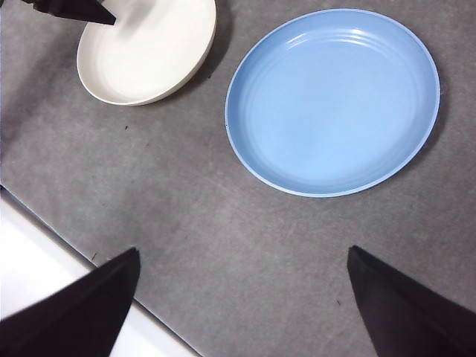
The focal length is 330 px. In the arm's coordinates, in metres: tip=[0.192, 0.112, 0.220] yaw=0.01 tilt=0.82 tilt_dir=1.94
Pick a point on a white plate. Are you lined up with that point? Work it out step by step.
White plate: at (134, 61)
Where the gripper would land if lowered straight down: (321, 289)
Offset right in the image ≈ -0.212 m
Offset up in the image ≈ 0.282 m
Image right, in the arm's axes = (cos(yaw), sin(yaw)) = (cos(0.01), sin(0.01)) = (1.000, 0.010)
Image up, in the arm's axes = (-sin(yaw), cos(yaw)) = (-0.010, 1.000)
Move = offset right × image right + offset up × image up = -0.212 × (1.000, 0.010) + 0.282 × (-0.010, 1.000) = (-0.215, 0.280) m
New position = tip + move = (0.192, 0.112) + (-0.215, 0.280) = (-0.023, 0.392) m
Distance to move = √((-0.215)² + 0.280²) = 0.353 m
Lined up (within 0.02 m)? 0.353 ≥ 0.02, so no
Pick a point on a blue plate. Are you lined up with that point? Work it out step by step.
Blue plate: at (332, 98)
Where the gripper would land if lowered straight down: (321, 289)
Offset right in the image ≈ 0.027 m
Offset up in the image ≈ 0.184 m
Image right, in the arm's axes = (cos(yaw), sin(yaw)) = (cos(0.01), sin(0.01)) = (1.000, 0.010)
Image up, in the arm's axes = (-sin(yaw), cos(yaw)) = (-0.010, 1.000)
Move = offset right × image right + offset up × image up = 0.027 × (1.000, 0.010) + 0.184 × (-0.010, 1.000) = (0.025, 0.184) m
New position = tip + move = (0.192, 0.112) + (0.025, 0.184) = (0.217, 0.296) m
Distance to move = √(0.025² + 0.184²) = 0.186 m
Lined up (within 0.02 m)? 0.186 ≥ 0.02, so no
